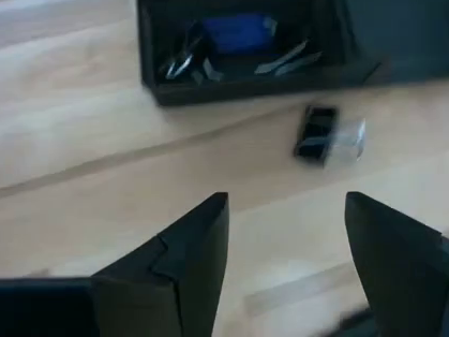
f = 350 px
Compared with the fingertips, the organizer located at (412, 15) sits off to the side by 4 inches right.
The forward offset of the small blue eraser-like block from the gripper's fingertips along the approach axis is 5 inches.
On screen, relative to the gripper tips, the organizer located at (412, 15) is higher.
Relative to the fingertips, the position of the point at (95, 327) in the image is lower.
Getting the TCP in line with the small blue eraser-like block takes 1 inch left and 2 inches up.
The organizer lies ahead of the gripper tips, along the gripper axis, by 6 inches.
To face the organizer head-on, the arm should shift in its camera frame up.
